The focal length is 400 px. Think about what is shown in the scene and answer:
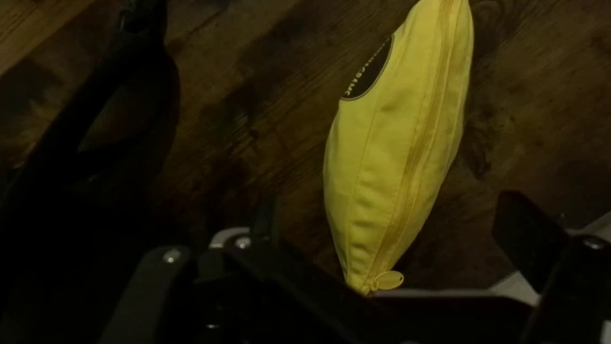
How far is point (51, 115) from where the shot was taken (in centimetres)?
28.5

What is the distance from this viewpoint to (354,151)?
0.260m

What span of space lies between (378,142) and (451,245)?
0.130m

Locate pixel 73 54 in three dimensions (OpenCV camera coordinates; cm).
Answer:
(-15.8, -8.0, 27.5)

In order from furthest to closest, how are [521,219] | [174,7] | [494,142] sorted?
1. [494,142]
2. [174,7]
3. [521,219]

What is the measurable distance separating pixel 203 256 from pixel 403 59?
180mm

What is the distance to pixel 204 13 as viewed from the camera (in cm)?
27.1

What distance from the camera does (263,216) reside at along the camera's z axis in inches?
5.22

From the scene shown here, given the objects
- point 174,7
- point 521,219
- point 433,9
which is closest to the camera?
point 521,219

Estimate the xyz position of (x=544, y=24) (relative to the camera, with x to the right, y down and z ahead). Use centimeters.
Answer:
(17.1, -10.6, 28.3)

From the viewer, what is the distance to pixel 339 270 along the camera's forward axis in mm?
325

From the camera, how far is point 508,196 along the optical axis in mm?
151

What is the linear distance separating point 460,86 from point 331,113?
90 mm

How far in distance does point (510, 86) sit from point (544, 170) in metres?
0.076

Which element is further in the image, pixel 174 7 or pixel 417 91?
pixel 174 7

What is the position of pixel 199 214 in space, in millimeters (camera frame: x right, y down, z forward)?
(-81, 32, 306)

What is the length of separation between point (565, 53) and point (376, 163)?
0.557ft

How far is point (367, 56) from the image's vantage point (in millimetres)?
284

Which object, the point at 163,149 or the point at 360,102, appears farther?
the point at 163,149

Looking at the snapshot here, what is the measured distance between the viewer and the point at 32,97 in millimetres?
282

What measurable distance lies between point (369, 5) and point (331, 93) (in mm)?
65

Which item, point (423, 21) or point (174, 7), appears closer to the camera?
point (423, 21)

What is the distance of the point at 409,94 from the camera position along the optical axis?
0.242 m
